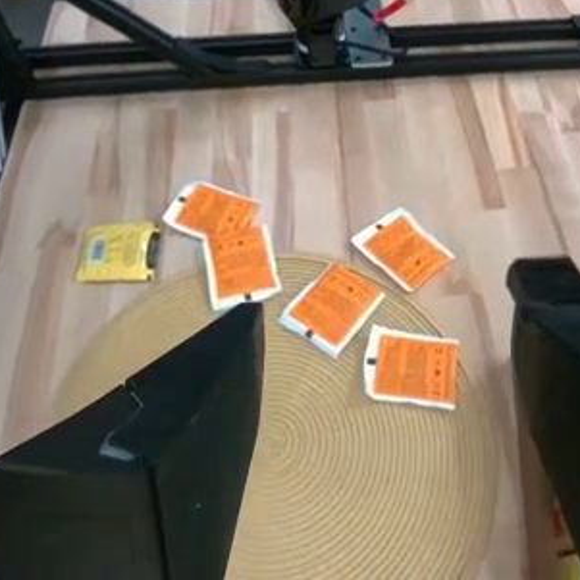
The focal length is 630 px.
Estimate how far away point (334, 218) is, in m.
0.646
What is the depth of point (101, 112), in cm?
73.2
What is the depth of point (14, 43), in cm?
69.1
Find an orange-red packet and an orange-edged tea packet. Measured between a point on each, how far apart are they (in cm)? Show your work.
Orange-red packet: pixel (326, 316), depth ≈ 57.7 cm
Orange-edged tea packet: pixel (394, 241), depth ≈ 62.5 cm
Offset in the image plane ≈ 9.5 cm
Depth offset = 62.5 - 57.7 = 4.8 cm
Distance = √(offset in the image plane² + depth offset²) = √(9.5² + 4.8²) = 10.6 cm
